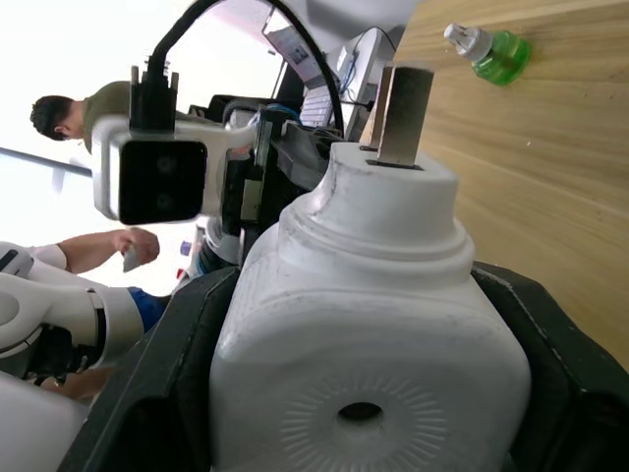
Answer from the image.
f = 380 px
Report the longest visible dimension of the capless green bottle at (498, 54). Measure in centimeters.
It's 8.0 cm long.

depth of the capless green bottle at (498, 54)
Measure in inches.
I'd say 13.5 in.

